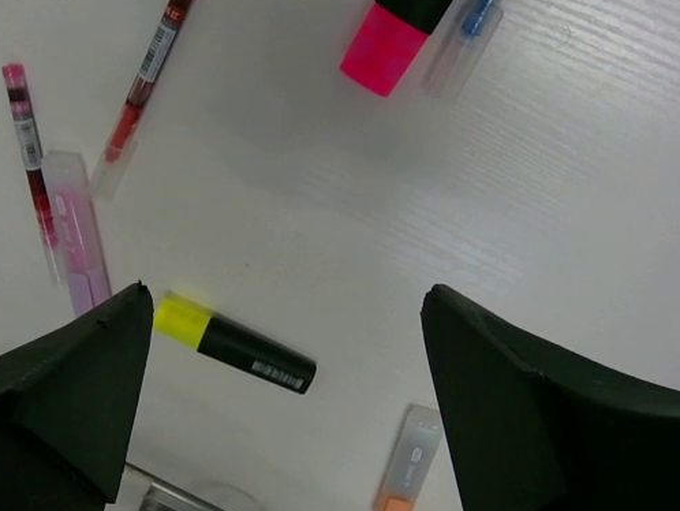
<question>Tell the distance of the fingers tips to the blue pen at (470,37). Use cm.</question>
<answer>14.4 centimeters, roughly.</answer>
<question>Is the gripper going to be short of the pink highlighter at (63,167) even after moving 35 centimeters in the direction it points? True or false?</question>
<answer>False.</answer>
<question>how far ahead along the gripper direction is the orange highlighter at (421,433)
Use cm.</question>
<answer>Approx. 3.5 centimeters.</answer>
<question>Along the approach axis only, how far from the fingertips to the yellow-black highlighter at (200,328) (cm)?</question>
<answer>8.3 centimeters along the approach axis.</answer>
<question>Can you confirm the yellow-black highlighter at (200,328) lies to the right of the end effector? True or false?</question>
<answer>False.</answer>
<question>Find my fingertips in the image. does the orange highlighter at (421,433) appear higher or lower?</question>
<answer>The orange highlighter at (421,433) is lower in the image.</answer>
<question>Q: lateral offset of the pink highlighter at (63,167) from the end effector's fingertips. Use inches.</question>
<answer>About 5.1 inches to the left, I think.</answer>
